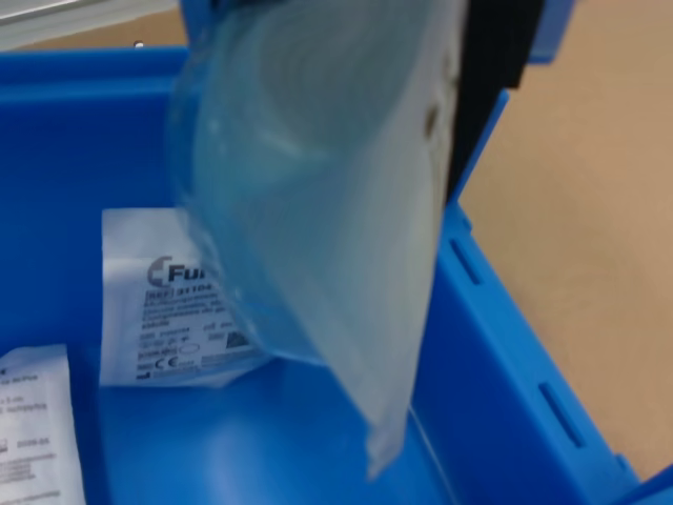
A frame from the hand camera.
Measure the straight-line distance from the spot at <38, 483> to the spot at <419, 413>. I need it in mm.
Best guess: 133 millimetres.

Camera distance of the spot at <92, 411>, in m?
Estimated at 0.227 metres.

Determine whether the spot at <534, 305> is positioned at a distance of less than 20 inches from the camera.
yes

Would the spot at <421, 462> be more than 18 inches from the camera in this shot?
no

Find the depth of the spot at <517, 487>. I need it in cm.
Somewhere near 20.2 centimetres.

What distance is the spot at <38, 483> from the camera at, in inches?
Roughly 7.5 inches.

